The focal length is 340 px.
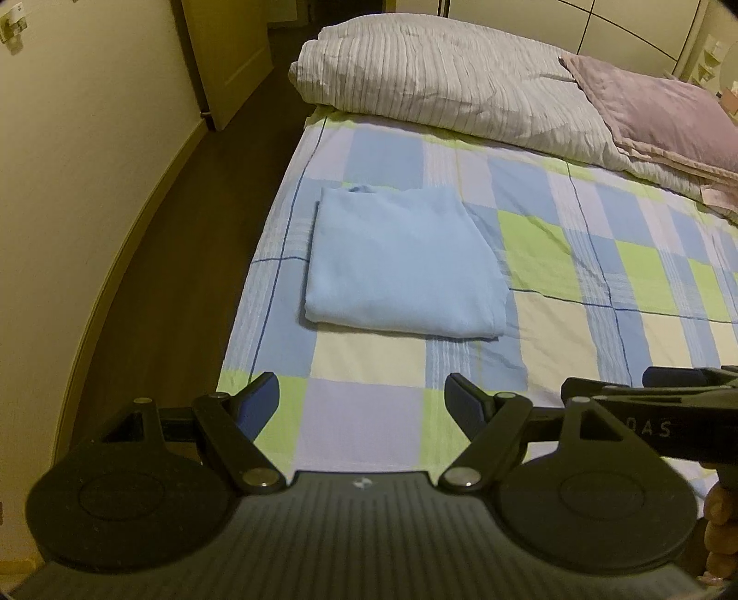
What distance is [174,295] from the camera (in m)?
1.294

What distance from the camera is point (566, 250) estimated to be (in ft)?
1.907

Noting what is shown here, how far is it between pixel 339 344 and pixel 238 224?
1229 mm

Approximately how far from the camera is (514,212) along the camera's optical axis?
0.612 meters

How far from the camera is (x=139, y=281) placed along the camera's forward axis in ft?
4.323

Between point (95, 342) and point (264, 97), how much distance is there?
1891 millimetres

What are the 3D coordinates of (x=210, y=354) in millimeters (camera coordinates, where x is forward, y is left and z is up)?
(1186, 568, -213)

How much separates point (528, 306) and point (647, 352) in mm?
294

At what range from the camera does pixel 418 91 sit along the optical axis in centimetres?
60.6

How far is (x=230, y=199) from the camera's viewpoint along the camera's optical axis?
1.553 meters

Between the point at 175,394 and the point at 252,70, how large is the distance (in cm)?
225.9

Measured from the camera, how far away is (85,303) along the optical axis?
1.082m

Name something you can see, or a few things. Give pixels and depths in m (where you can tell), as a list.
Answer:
- checked bedsheet (576, 258): 0.574 m
- cream wall (69, 184)
- striped folded duvet (442, 78): 0.617 m
- door (230, 55): 1.712 m
- mauve blanket (664, 110)
- light blue garment (401, 263): 0.489 m

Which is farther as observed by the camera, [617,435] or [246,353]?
[246,353]

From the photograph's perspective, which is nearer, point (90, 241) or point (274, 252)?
point (274, 252)

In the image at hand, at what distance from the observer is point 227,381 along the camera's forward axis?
16.89 inches

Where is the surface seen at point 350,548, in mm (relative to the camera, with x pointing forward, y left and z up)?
(43, 2, -39)

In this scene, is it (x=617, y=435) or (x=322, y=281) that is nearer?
(x=617, y=435)
